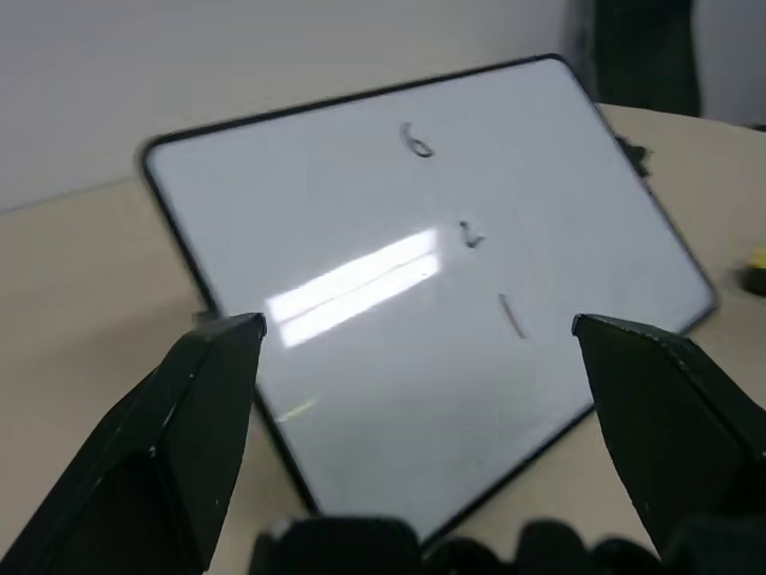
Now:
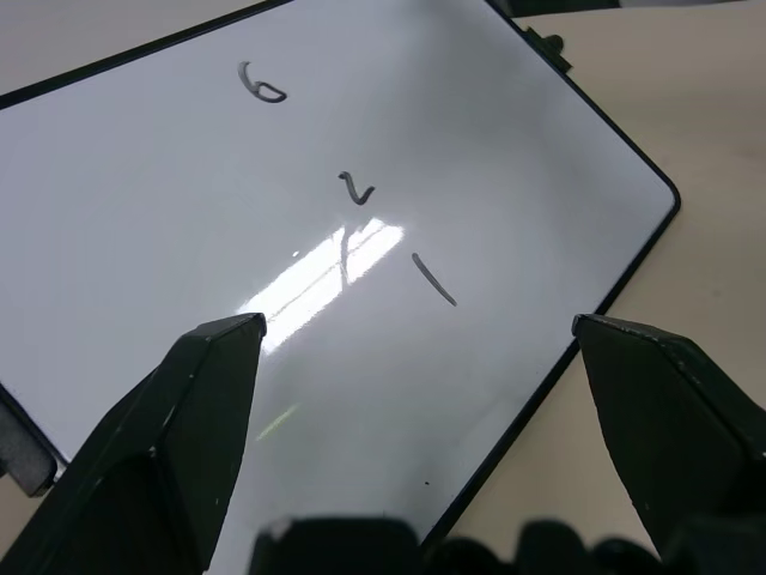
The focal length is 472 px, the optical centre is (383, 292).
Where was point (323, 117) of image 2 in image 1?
[454, 176]
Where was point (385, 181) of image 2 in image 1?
[495, 234]
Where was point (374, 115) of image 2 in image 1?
[491, 182]
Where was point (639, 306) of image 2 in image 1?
hidden
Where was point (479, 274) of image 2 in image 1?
[545, 321]
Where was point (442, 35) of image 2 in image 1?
[552, 128]
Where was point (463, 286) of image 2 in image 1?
[532, 327]
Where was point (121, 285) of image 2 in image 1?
[304, 267]
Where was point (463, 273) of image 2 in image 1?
[534, 317]
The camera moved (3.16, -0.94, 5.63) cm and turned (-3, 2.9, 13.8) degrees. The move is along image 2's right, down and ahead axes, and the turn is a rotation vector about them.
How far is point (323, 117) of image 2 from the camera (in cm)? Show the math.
Same point in image 1: (454, 176)
Lens distortion: small
Without the rotation = (454, 176) rotated by (3, -2.9, -13.8) degrees = (398, 139)
Parallax in x = 398 - 323 = 75 px
Pixels from centre = 398 - 383 = 15 px
Depth = (focal length × move right - pixels from centre × move ahead) / parallax = (472 × 3.16 - 15 × 5.63) / 75 = (1491.52 - 84.45) / 75 = 1407.07 / 75 = 18.8 cm
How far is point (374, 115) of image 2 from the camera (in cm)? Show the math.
Same point in image 1: (491, 182)
Lens distortion: small
Without the rotation = (491, 182) rotated by (3, -2.9, -13.8) degrees = (435, 137)
Parallax in x = 435 - 374 = 61 px
Pixels from centre = 435 - 383 = 52 px
Depth = (focal length × move right - pixels from centre × move ahead) / parallax = (472 × 3.16 - 52 × 5.63) / 61 = (1491.52 - 292.76) / 61 = 1198.76 / 61 = 19.7 cm
